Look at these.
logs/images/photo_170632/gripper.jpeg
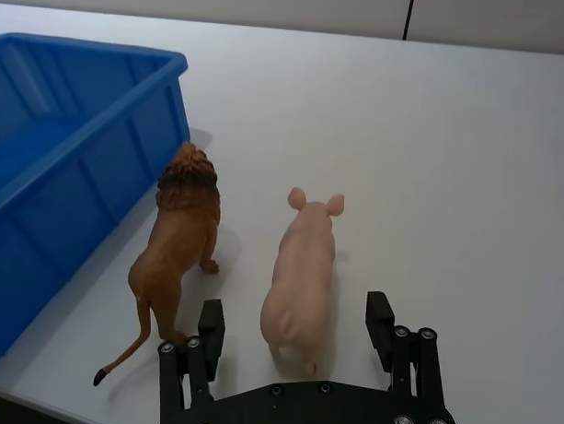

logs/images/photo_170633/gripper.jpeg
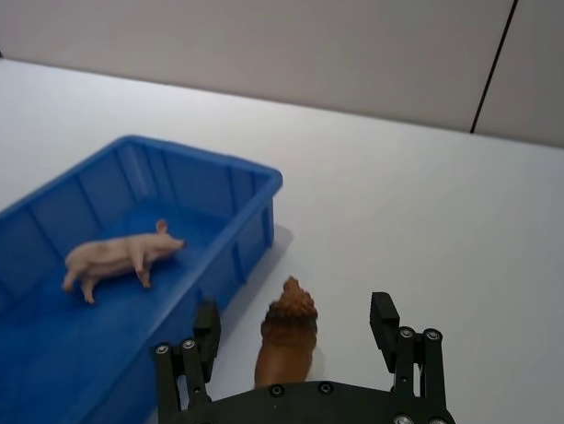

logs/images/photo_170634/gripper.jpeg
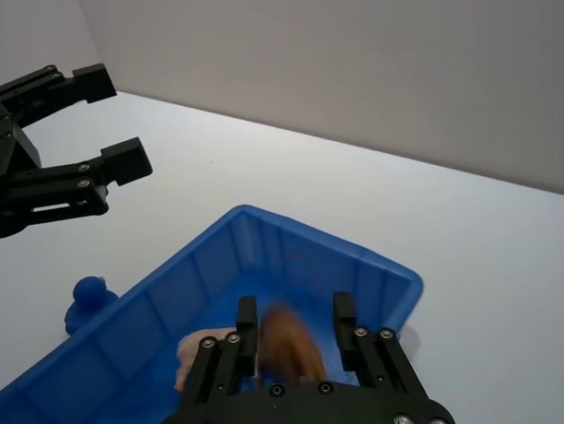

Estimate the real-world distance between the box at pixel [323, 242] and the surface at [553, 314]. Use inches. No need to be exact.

The Euclidean distance from the box at pixel [323, 242] to the surface at [553, 314] measures 8 inches.

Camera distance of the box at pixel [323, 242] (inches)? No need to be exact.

The box at pixel [323, 242] lies at roughly 12 inches from the camera.

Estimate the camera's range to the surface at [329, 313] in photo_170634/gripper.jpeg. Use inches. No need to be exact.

The depth of the surface at [329, 313] in photo_170634/gripper.jpeg is 13 inches.

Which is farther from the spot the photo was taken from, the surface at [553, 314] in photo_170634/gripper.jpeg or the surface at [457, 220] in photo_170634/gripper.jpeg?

Depth comparison of the surface at [553, 314] in photo_170634/gripper.jpeg and the surface at [457, 220] in photo_170634/gripper.jpeg: the farther is the surface at [457, 220] in photo_170634/gripper.jpeg.

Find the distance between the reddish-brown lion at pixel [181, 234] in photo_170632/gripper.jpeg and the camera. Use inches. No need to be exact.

The reddish-brown lion at pixel [181, 234] in photo_170632/gripper.jpeg sits 7 inches from the camera.

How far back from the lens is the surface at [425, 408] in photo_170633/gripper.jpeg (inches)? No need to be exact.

The surface at [425, 408] in photo_170633/gripper.jpeg is at a depth of 4 inches.

